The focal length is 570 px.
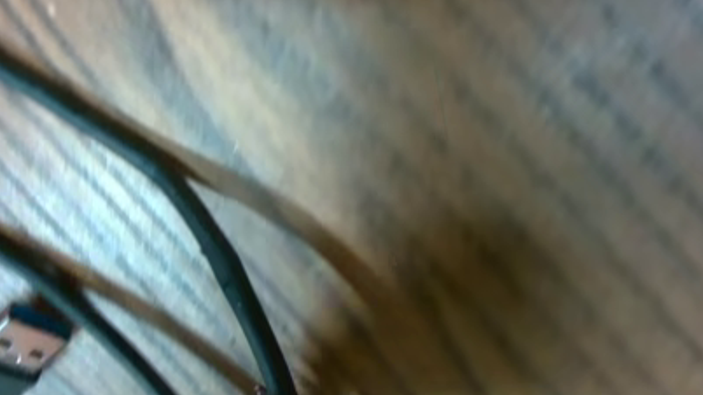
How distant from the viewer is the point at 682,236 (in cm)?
8.7

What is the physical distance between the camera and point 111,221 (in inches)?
3.80

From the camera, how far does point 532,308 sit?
3.69 inches

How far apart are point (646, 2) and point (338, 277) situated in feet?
0.194

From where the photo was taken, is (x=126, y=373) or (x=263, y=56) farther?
(x=126, y=373)

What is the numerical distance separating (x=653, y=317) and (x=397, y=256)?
0.137 feet

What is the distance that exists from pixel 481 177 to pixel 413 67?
0.064 feet

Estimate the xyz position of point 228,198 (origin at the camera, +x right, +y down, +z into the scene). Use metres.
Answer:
(-0.020, 0.000, 0.093)

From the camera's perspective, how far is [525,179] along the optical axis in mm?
87

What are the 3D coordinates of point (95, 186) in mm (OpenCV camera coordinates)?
(-44, -2, 95)

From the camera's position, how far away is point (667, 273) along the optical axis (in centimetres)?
9.0

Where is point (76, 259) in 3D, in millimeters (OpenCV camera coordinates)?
(-50, 11, 100)

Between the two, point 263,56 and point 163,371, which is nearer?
point 263,56

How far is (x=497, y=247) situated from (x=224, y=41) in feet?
0.172

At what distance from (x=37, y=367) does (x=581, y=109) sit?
0.109 meters

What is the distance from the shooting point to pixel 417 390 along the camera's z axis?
0.333 feet

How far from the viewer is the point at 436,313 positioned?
96 mm

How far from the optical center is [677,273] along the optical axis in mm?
89

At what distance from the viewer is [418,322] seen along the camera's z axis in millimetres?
97
